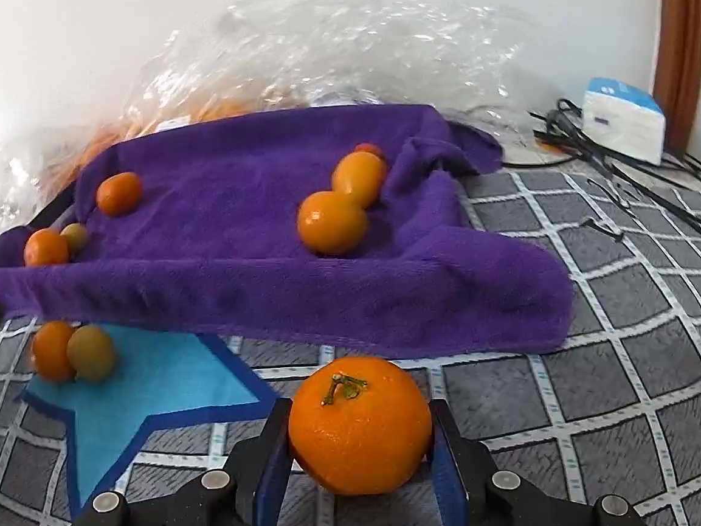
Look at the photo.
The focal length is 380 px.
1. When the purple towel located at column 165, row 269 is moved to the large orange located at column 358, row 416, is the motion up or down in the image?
Down.
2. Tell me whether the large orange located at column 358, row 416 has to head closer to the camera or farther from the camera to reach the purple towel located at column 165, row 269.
Farther.
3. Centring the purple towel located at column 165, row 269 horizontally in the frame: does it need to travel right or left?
Right.
